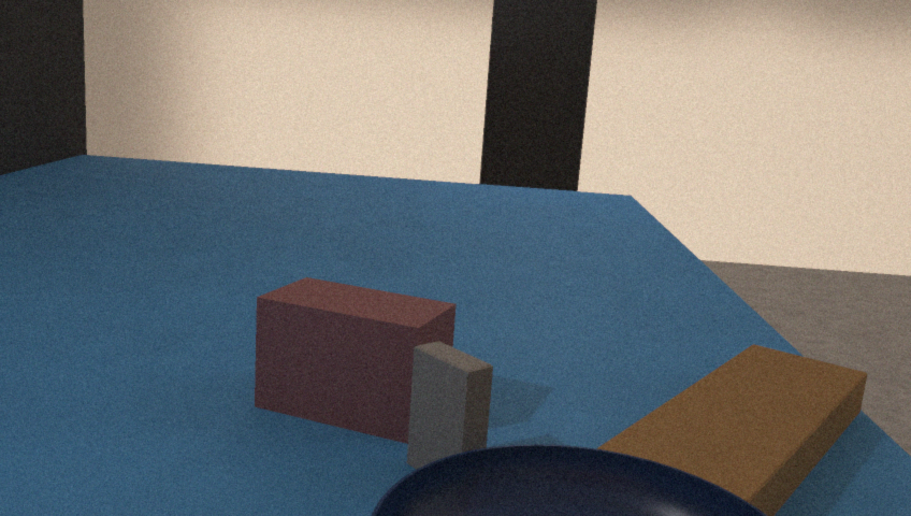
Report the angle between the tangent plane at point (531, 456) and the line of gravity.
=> around 7°
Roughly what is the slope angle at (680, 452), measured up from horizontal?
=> around 0°
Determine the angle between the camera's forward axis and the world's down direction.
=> around 77°
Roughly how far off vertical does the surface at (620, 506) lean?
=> around 43°
